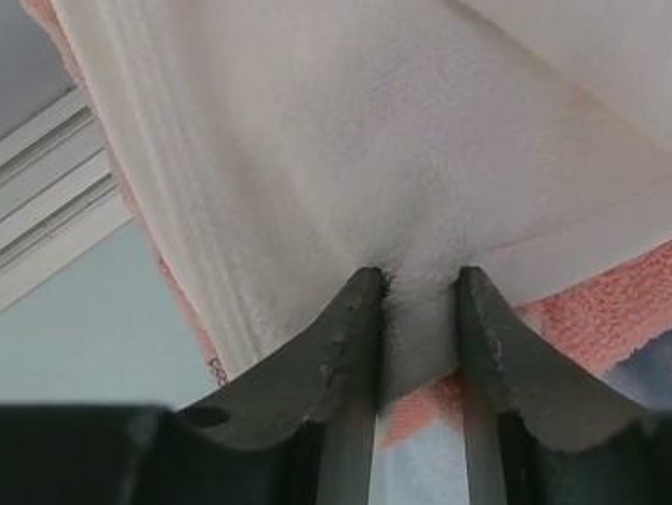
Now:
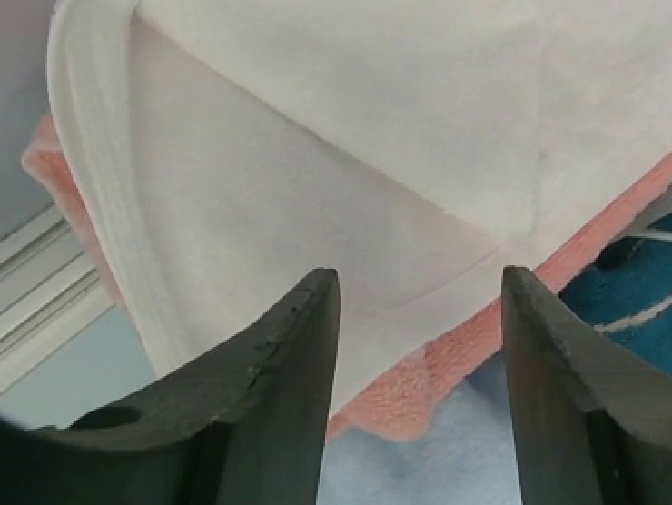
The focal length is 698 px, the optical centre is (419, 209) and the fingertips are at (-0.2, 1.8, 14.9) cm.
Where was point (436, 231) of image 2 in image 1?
[594, 140]
